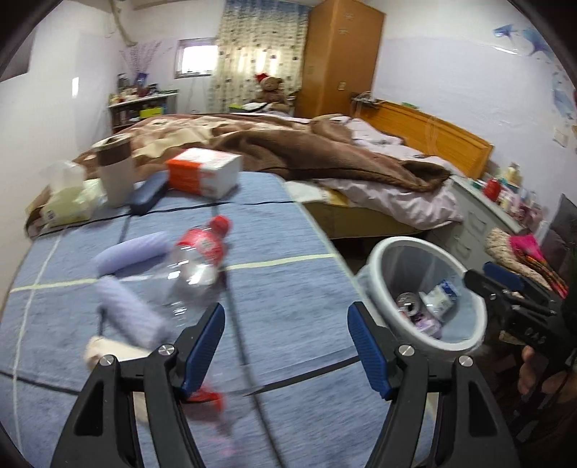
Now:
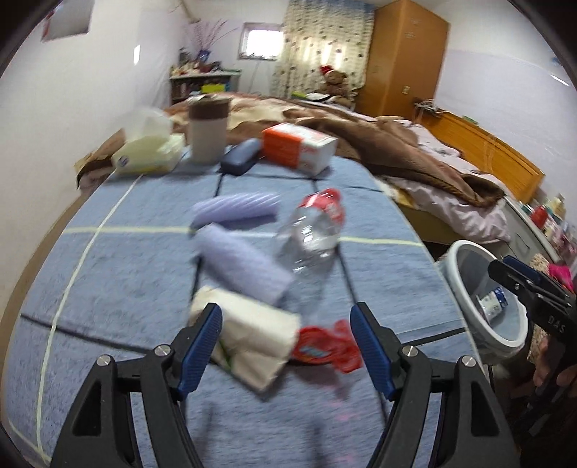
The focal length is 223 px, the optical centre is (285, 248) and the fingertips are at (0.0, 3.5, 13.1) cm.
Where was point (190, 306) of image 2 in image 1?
[85, 355]
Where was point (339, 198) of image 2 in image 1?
[227, 225]
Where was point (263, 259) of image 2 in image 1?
[141, 306]
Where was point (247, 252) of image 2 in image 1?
[127, 301]
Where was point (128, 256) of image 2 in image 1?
[55, 310]
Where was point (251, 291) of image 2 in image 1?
[132, 337]
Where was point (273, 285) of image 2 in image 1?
[145, 331]
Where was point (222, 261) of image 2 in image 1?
[112, 310]
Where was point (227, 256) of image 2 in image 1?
[114, 306]
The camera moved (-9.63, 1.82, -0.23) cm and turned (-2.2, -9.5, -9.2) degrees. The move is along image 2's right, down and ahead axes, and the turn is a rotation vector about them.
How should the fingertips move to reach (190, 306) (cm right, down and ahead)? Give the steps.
Match in image 1: (85, 355)
Lens distortion: too large to triangulate
Estimated depth ≈ 18.7 cm
Right of the camera ≈ -8.8 cm
Down from the camera ≈ 5.4 cm
From the fingertips = (right, down, depth) - fingertips = (-8.8, 5.4, 18.7) - (0.0, 3.5, 13.1) = (-8.8, 1.9, 5.6) cm
Would the fingertips close on that exact spot? no
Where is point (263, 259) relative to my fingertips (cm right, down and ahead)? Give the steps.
Match in image 1: (141, 306)
Lens distortion: too large to triangulate
Estimated depth ≈ 20.2 cm
Right of the camera = (x - centre x) · depth / focal length = (263 - 285) · 20.2 / 223 = -2.0 cm
Down from the camera = (y - centre y) · depth / focal length = (259 - 248) · 20.2 / 223 = 1.0 cm
From the fingertips = (right, down, depth) - fingertips = (-2.0, 1.0, 20.2) - (0.0, 3.5, 13.1) = (-2.0, -2.5, 7.1) cm
Would the fingertips close on that exact spot? no
